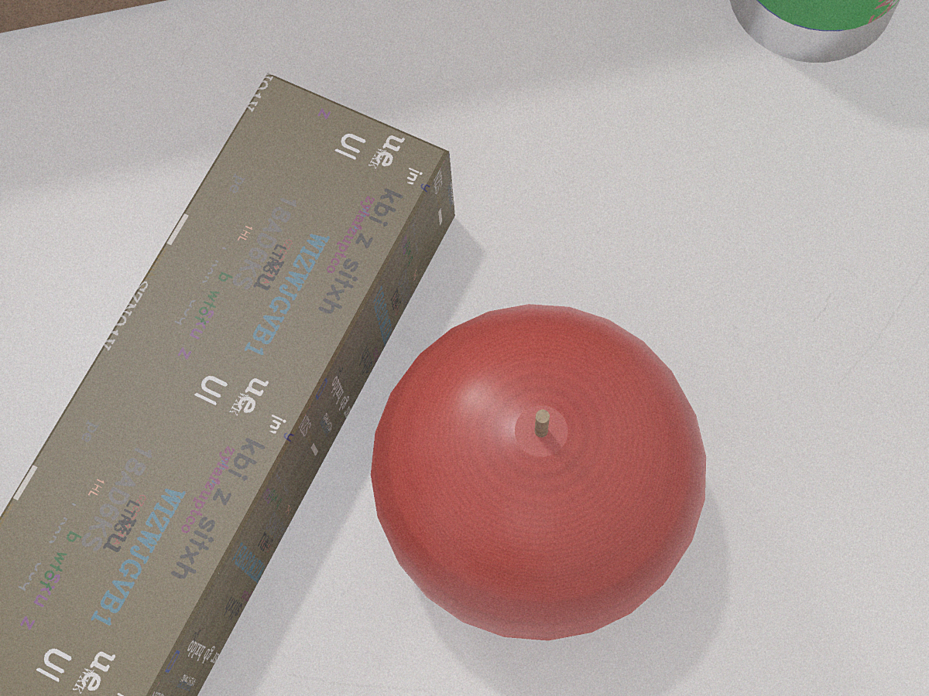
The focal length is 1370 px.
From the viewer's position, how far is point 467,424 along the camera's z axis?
0.840 ft

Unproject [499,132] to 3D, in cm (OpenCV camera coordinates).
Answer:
(0.9, -5.4, 34.3)

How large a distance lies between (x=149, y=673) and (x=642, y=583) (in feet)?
0.32

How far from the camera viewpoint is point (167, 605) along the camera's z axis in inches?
10.69

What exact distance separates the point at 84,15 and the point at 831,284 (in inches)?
7.94

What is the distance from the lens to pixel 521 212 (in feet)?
1.10

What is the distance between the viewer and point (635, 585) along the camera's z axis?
0.26m

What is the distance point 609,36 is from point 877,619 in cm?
15.8

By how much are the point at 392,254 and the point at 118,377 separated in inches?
2.49

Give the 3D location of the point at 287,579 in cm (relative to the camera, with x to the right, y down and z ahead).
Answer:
(-4.0, 5.2, 30.9)

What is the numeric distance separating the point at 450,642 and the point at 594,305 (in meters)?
0.09

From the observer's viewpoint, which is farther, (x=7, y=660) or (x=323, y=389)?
(x=323, y=389)

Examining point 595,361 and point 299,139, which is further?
point 299,139

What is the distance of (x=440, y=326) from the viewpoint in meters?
0.33

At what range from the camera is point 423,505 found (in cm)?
25.9

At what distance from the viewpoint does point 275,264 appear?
11.58 inches

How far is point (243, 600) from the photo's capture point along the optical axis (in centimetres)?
30.3

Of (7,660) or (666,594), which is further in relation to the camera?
(666,594)

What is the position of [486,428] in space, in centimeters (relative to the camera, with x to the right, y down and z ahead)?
(0.4, 1.5, 25.5)

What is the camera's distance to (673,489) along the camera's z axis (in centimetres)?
26.0

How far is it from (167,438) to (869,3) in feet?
0.62
